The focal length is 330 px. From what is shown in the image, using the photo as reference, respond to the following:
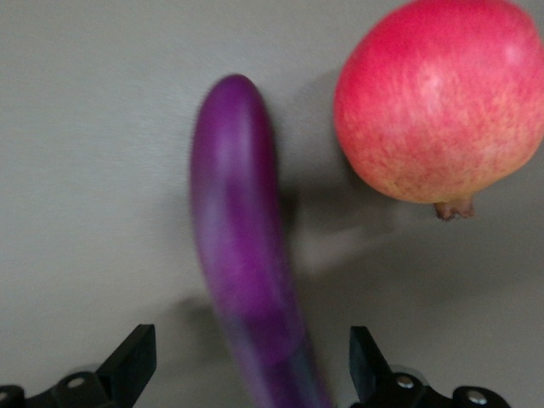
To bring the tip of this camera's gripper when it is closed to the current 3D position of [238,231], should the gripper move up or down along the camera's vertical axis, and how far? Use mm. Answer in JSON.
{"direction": "up", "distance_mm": 52}

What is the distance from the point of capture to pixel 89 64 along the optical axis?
0.538ft

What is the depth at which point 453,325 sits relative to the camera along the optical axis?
18.9 cm

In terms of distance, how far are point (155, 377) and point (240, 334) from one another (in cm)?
7.7

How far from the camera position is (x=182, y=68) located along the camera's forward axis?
6.50 inches

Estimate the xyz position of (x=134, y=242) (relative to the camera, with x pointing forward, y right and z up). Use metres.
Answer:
(0.177, -0.076, -0.019)

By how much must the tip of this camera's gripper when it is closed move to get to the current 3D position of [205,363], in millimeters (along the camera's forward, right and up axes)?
(25, -30, -28)

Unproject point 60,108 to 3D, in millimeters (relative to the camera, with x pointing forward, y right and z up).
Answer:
(167, -109, 51)

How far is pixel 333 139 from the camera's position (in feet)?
0.563

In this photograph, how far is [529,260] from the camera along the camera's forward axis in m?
0.184

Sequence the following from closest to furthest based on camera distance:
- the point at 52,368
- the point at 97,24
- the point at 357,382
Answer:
the point at 357,382, the point at 97,24, the point at 52,368

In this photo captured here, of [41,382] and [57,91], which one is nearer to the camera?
[57,91]

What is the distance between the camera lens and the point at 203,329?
0.186 metres

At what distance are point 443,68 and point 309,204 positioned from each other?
92mm

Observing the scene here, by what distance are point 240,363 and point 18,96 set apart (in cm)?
17.4

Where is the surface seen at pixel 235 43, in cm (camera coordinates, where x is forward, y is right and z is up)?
(16.4, -2.0, 8.2)

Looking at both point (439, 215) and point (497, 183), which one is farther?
point (497, 183)

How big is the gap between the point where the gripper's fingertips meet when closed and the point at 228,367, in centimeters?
4.3

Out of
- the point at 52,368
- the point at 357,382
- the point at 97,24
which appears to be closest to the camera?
the point at 357,382

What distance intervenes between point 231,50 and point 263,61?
0.017m

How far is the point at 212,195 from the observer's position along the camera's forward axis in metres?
0.139

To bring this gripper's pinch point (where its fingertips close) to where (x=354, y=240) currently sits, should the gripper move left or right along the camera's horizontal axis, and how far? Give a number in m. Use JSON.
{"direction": "right", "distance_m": 0.054}

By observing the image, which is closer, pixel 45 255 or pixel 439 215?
pixel 439 215

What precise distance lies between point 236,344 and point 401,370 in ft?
0.346

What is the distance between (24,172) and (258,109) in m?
0.130

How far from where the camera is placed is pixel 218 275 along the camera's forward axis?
14.4 centimetres

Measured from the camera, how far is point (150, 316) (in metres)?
0.183
